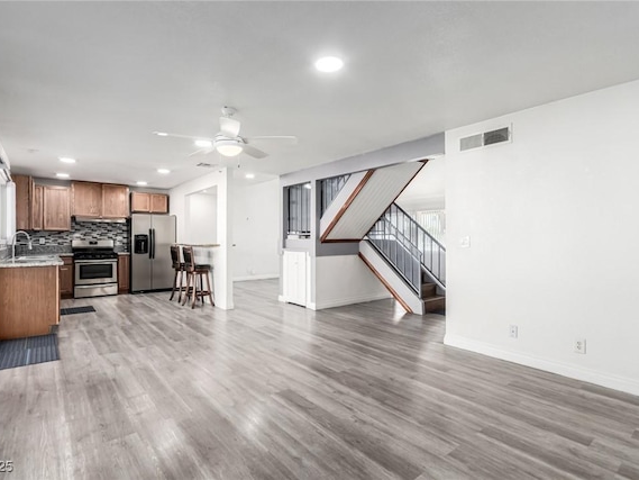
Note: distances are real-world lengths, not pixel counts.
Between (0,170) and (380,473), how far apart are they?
5889 millimetres

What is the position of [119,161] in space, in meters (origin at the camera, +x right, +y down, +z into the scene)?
(-3.19, -1.25, 5.67)

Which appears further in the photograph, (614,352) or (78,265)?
(78,265)

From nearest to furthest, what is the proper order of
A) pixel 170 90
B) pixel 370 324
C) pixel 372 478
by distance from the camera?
pixel 372 478 < pixel 170 90 < pixel 370 324

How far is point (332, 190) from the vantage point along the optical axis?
252 inches

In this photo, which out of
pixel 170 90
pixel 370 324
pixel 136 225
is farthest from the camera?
pixel 136 225

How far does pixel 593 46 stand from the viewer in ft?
7.72

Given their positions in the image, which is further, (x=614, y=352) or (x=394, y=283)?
(x=394, y=283)

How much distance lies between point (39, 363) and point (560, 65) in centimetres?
517

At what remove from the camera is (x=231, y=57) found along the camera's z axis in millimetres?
2419

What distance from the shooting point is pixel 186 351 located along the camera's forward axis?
389cm

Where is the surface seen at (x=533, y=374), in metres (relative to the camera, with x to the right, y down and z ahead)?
(1.92, 1.21, 3.31)

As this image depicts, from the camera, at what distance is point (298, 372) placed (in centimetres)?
330

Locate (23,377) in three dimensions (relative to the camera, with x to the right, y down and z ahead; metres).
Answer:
(-2.65, 1.22, 3.15)

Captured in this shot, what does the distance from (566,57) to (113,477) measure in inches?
146

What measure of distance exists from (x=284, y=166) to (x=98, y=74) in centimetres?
374

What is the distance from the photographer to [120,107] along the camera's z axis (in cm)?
331

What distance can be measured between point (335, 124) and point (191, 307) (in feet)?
13.6

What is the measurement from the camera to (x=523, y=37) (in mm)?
2225

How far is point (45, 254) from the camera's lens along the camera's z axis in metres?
7.24

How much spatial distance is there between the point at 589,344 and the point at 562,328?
222 millimetres

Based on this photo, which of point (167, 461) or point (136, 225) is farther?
point (136, 225)

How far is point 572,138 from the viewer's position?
3.24m
